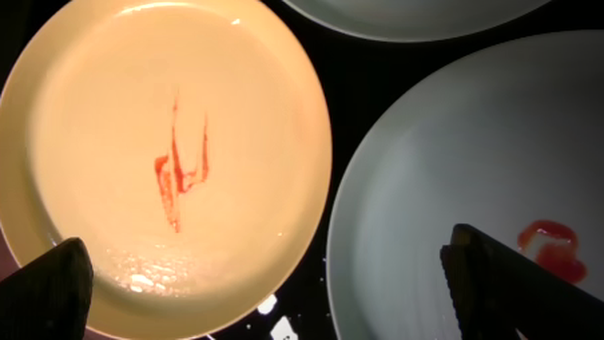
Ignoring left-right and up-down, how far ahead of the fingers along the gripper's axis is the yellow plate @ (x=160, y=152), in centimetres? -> 13.1
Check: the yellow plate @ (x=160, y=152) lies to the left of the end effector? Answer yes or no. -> Yes
